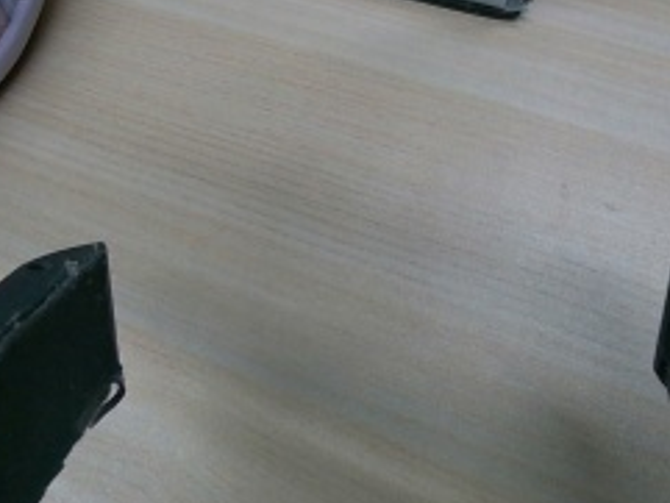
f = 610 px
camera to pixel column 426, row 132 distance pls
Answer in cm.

14.3 centimeters.

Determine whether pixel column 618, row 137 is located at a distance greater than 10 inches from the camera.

Nope

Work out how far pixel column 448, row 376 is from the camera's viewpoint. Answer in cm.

Its depth is about 12.0 centimeters.

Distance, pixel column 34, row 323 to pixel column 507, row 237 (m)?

Roughly 0.096 meters.

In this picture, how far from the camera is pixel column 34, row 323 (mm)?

It's 67 millimeters away.

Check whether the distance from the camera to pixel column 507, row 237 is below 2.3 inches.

Nope

